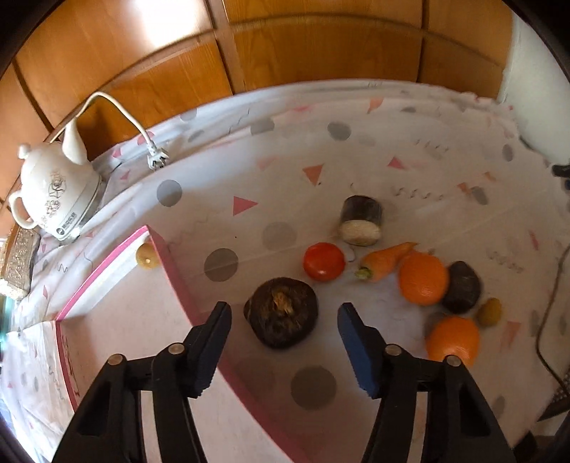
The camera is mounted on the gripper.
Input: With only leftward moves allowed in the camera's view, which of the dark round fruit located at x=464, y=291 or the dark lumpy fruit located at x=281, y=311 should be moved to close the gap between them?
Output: The dark round fruit.
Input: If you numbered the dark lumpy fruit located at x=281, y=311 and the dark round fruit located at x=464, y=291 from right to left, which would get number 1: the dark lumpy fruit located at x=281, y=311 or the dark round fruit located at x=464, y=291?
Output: The dark round fruit.
